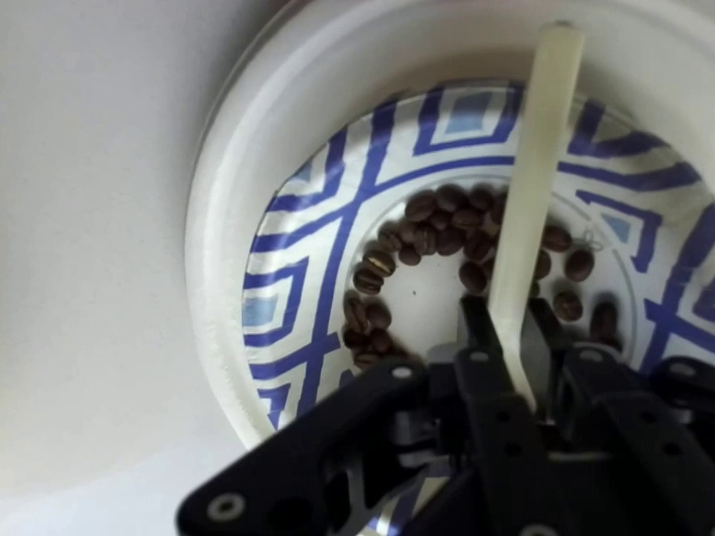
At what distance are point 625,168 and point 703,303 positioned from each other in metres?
0.043

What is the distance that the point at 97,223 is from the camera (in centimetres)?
23.7

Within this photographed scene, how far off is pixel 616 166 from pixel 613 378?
56 millimetres

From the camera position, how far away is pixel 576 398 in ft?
0.372

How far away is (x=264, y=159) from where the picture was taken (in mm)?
186

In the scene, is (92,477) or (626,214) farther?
(92,477)

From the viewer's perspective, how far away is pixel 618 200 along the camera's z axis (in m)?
0.143

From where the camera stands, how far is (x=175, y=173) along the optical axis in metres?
0.216

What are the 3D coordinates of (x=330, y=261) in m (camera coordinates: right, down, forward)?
(-0.008, -0.002, 0.176)

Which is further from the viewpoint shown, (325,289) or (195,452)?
(195,452)

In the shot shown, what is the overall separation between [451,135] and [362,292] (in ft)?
0.206

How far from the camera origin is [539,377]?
14.3cm

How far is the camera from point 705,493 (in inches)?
2.85

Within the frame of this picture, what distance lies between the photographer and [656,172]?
0.131m

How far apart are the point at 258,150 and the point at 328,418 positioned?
0.108 m

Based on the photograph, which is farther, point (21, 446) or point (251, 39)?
point (21, 446)

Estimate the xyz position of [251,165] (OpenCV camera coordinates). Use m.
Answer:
(-0.035, -0.034, 0.186)

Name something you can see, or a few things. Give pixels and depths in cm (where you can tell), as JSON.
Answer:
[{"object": "cream spoon", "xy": [539, 179], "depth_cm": 13.3}, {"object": "white bowl", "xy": [287, 179]}]
